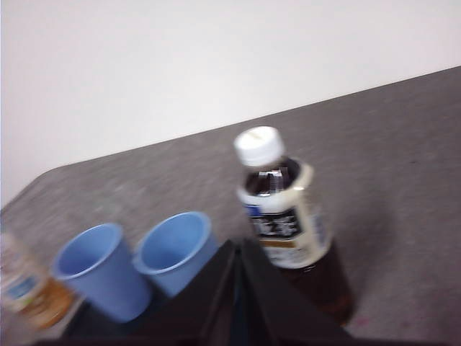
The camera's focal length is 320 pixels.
Query: If someone pokes the left side of the bottle at [277, 194] from the camera's perspective, does it slide farther or closer with respect to the blue cup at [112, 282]?
Result: farther
Query: If you slide a card upward over the picture from the bottom, which of the blue cup or the bottle at [277, 194] disappears sooner?
Result: the blue cup
Query: The blue cup lands on which side, left or right, if the image is flipped side-to-side?
Result: right
Query: If they were exactly equal in size, which would fill more of the frame: the blue cup or the white cap at [258, 145]?
Result: the white cap
Query: Sweeping your gaze down the frame from its upper edge, which would you notice first, the white cap at [258, 145] or the blue cup?
Result: the white cap
